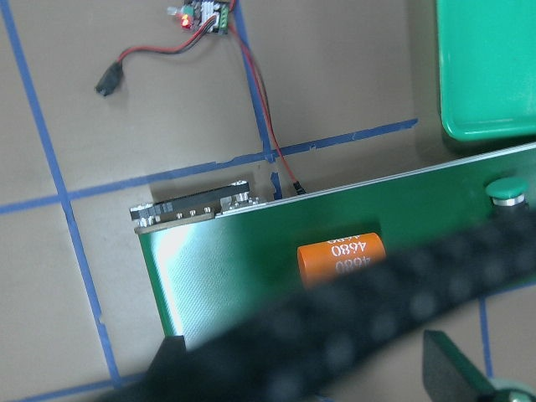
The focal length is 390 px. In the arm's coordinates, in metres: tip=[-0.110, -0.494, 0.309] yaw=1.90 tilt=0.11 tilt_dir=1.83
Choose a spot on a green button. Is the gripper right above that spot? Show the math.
Green button: pixel (508, 188)
Spot straight below the gripper: (259, 231)
Error right in the picture ≈ 0.264 m
Error up in the picture ≈ 0.038 m
Picture right, in the arm's axes = (cos(yaw), sin(yaw)) = (cos(1.90), sin(1.90)) = (-0.323, 0.946)
Picture up, in the arm's axes = (-sin(yaw), cos(yaw)) = (-0.946, -0.323)
Move = error right × picture right + error up × picture up = 0.264 × (-0.323, 0.946) + 0.038 × (-0.946, -0.323) = (-0.121, 0.237) m
Goal = tip + move = (-0.110, -0.494) + (-0.121, 0.237) = (-0.231, -0.257) m
Distance to move = √((-0.121)² + 0.237²) = 0.266 m
Lined up (within 0.02 m)? 0.266 ≥ 0.02, so no
